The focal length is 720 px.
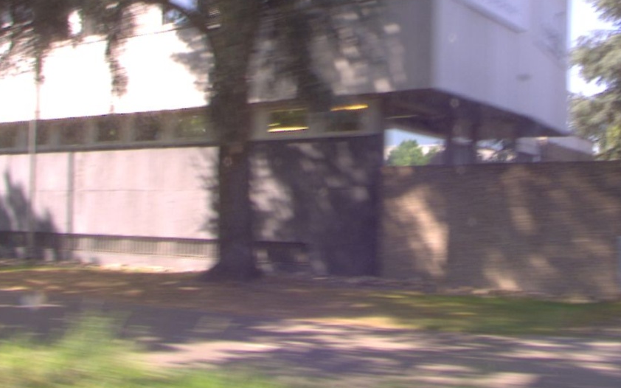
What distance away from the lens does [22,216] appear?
22.3 meters

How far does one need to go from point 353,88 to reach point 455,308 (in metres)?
5.48

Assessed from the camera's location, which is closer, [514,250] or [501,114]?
[514,250]

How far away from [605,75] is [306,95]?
1246 inches

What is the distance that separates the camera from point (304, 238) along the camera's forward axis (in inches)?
640

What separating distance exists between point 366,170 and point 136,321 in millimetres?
6560

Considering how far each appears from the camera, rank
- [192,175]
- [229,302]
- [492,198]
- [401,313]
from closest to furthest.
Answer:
[401,313] < [229,302] < [492,198] < [192,175]

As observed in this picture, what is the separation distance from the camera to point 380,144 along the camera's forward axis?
49.9 feet

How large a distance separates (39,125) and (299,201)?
31.4ft

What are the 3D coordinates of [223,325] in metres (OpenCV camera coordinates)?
(-1.11, 1.67, 9.75)

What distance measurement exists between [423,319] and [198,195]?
30.9 ft

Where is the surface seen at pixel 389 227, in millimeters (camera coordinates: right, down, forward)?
(1673, 675, 15057)

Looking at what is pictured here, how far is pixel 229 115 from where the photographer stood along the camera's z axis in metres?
13.6

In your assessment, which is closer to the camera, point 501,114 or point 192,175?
point 501,114

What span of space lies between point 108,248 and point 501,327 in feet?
43.6

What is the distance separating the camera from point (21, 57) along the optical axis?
17.2m

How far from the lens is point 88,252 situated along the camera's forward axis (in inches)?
810

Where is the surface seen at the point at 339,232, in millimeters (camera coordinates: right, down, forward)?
(671, 813, 15726)

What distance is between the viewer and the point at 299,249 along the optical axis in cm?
1639

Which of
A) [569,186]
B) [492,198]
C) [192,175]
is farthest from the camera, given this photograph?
[192,175]

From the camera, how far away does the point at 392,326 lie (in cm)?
964

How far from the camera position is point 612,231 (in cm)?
1236

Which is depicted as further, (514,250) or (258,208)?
(258,208)
